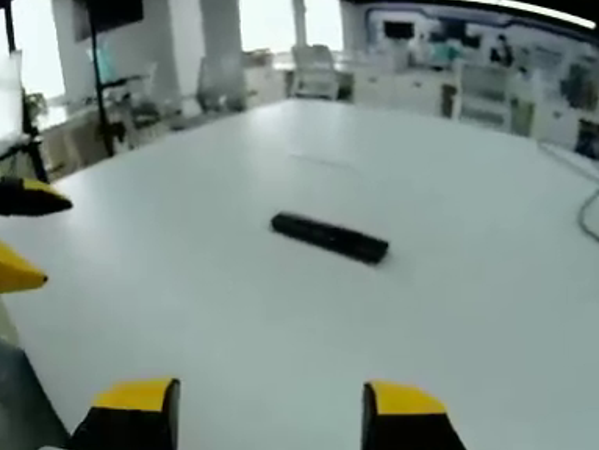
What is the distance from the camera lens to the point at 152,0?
2964 millimetres

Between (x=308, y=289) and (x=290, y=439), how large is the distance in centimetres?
15.6

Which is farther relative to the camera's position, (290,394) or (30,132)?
(30,132)

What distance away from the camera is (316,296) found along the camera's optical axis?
1.036 ft

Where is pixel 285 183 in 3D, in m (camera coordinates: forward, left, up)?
(0.544, 0.023, 0.068)

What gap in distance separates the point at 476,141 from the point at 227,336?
0.786 meters

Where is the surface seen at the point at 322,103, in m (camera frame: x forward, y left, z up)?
(1.134, -0.090, 0.435)

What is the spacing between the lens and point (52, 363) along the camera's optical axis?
0.223 metres

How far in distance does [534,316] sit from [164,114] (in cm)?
256.9

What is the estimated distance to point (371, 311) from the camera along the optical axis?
0.972 feet

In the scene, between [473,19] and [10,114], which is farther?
[473,19]

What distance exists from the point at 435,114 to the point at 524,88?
2.577 ft

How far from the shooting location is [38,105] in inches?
79.54

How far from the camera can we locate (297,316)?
0.293m

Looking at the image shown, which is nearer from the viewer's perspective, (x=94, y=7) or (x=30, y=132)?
(x=30, y=132)

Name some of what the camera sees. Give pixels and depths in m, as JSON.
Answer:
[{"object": "white table", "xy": [279, 322], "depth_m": 0.286}, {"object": "black remote control", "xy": [330, 236], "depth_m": 0.386}]

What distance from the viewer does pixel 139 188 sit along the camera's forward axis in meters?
0.549

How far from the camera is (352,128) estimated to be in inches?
32.80
